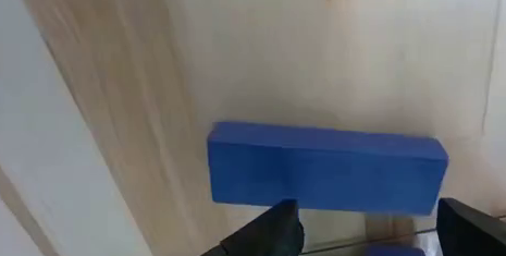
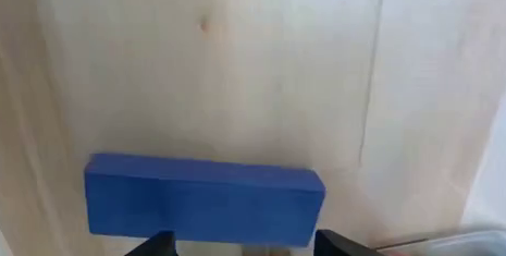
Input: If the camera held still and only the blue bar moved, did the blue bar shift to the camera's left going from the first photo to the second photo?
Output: Yes
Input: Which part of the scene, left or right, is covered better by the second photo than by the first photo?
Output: Right
